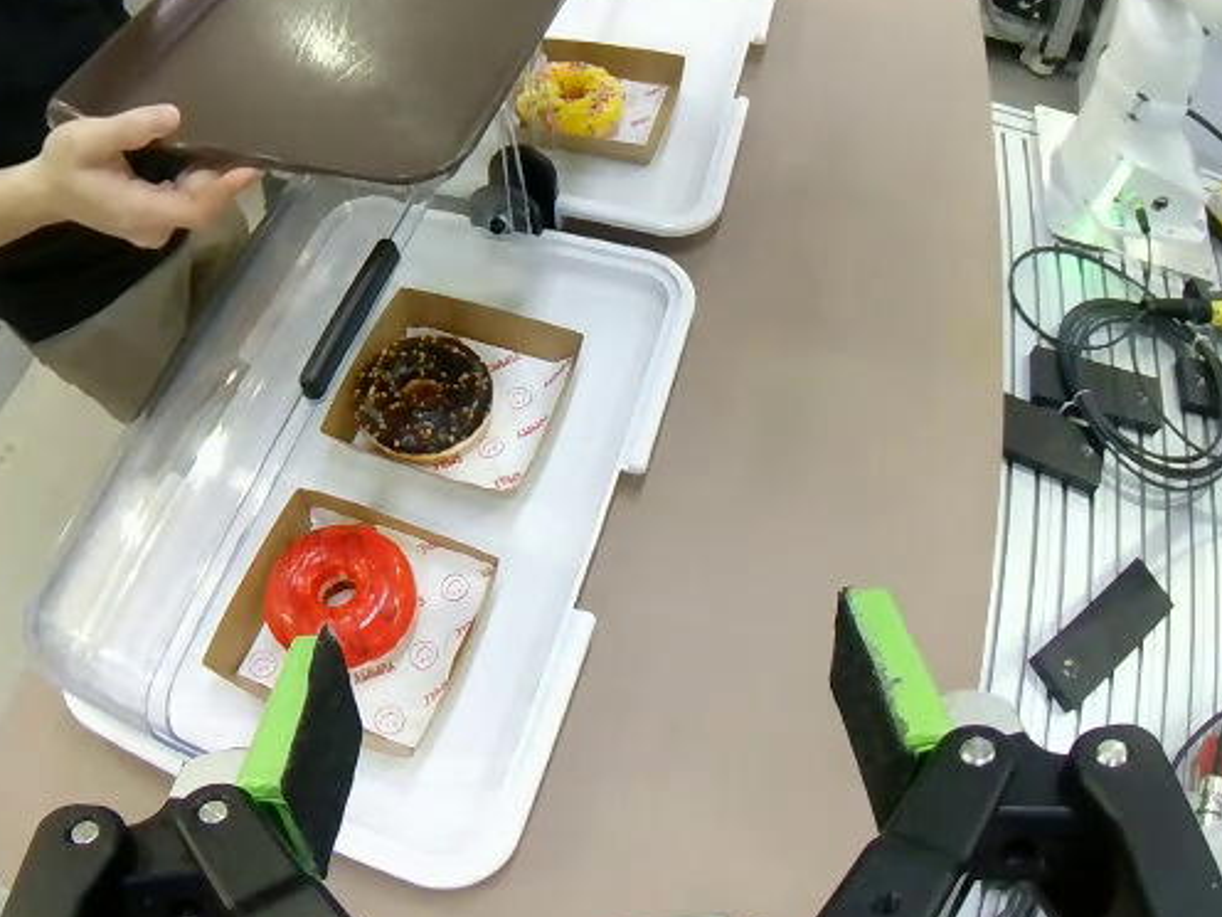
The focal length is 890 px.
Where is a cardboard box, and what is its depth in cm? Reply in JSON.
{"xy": [242, 622], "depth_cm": 51.3}
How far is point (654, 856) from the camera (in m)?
0.44
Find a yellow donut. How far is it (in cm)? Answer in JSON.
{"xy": [575, 99], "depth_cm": 75.8}
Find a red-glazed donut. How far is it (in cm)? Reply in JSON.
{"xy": [333, 560], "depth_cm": 52.0}
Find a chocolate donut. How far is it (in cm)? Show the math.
Position in the image: (422, 395)
Opposite edges: (378, 445), (472, 351)
Span in the image = √((472 - 378)² + (445 - 351)²) = 133 px
True span ≈ 9.2 cm
Distance = focal length × true span / span in the image = 890 × 9.2 / 133 = 61.6 cm
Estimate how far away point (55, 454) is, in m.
1.63
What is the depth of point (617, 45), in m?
0.79
